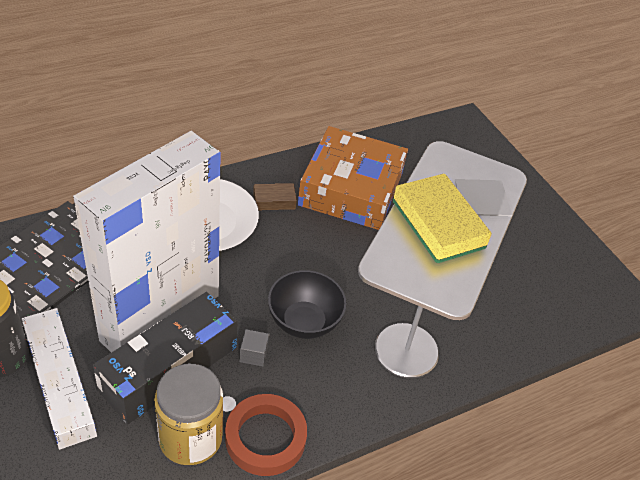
**Question:** Give the depth of the box @ 59,379 relative to the camera.
**Answer:** 107 cm

**Question:** Estimate how far from the lens the sponge @ 441,218 is.
**Answer:** 95 cm

**Question:** Depth check: is the block @ 275,196 in front of pixel 12,342 from the camera's point of view?
**Answer:** No

**Question:** How much distance lies between the sponge @ 441,218 and the box @ 59,379, point to point?
**Answer:** 55 cm

**Question:** What's the distance between pixel 435,303 and the block @ 275,196?
**Answer:** 53 cm

**Question:** Distance between pixel 597,320 and pixel 110,298 please
**Answer:** 77 cm

**Question:** So how far away from us is pixel 597,320 in this picture?
**Answer:** 128 cm

**Question:** Can you see whether pixel 299,274 or pixel 110,298 is farther from the camera?
**Answer:** Pixel 299,274

